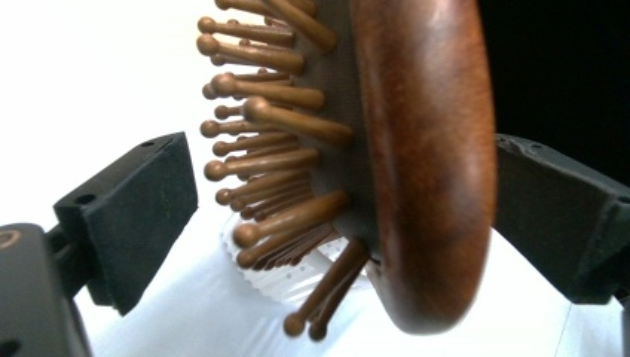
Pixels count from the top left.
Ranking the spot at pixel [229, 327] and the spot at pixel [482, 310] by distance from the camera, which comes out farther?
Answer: The spot at pixel [482, 310].
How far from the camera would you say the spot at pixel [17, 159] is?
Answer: Roughly 16.8 centimeters.
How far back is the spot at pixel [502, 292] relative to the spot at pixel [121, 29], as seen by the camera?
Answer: Roughly 6.9 centimeters.
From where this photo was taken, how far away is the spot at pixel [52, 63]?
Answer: Roughly 20.4 centimeters.
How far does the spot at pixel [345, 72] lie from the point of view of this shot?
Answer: Roughly 4.2 centimeters.
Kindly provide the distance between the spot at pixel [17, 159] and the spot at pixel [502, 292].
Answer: Roughly 39.5 centimeters.
